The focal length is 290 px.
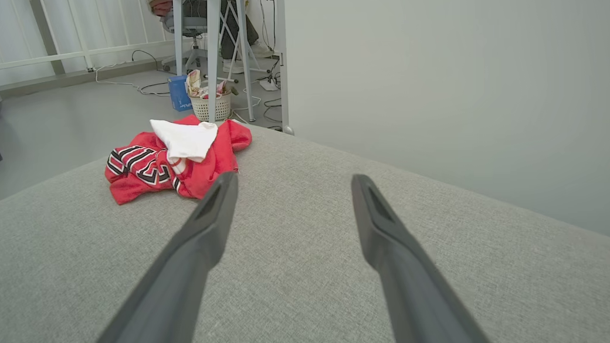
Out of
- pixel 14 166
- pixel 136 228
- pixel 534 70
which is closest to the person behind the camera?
pixel 136 228

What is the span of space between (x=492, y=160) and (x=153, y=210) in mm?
562

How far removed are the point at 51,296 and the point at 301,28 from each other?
2.233ft

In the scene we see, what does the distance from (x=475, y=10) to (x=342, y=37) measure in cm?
25.8

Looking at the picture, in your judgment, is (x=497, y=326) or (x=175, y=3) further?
(x=175, y=3)

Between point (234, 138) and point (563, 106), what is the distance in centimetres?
49.8

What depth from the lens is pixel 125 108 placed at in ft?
5.841

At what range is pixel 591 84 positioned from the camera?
1.344 ft

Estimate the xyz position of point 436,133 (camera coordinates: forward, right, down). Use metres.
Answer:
(0.585, 0.259, -0.075)

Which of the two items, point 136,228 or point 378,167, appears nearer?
point 136,228

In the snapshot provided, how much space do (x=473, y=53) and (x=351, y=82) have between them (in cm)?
25.0

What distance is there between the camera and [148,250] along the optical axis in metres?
0.279

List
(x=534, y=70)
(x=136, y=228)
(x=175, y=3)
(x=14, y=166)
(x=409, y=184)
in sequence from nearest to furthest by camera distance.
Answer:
(x=136, y=228), (x=409, y=184), (x=534, y=70), (x=14, y=166), (x=175, y=3)

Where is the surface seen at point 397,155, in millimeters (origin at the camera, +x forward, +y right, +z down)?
(662, 207, -37)

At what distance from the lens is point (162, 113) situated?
5.543 feet

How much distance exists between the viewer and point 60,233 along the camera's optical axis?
30.4 cm

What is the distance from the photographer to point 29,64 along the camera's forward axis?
2018mm

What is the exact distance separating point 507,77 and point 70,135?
1.878m

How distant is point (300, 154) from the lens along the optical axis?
0.457 meters

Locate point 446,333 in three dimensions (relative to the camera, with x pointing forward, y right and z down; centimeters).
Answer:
(6.0, 2.8, 3.2)

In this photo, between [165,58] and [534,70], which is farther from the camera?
[165,58]

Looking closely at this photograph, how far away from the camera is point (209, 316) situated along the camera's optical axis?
22.3cm

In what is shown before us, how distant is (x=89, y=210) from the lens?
334 mm
